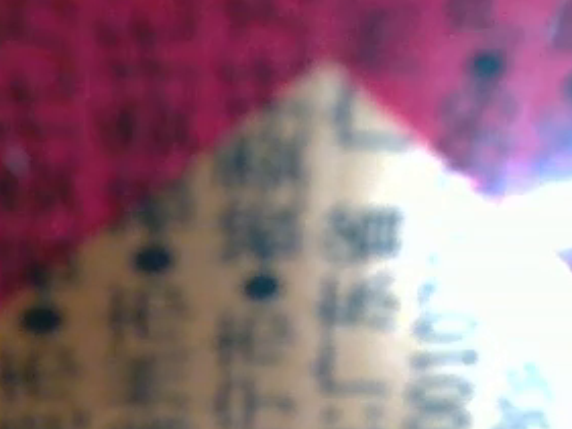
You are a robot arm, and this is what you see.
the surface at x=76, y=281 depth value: 1.6 inches.
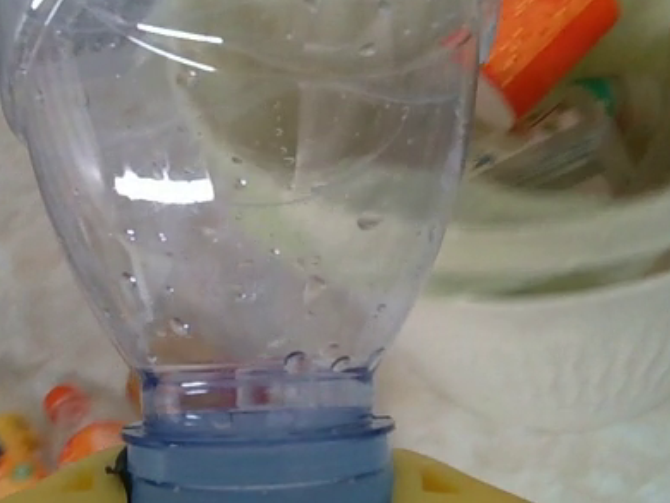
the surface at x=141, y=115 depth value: 2.9 inches.
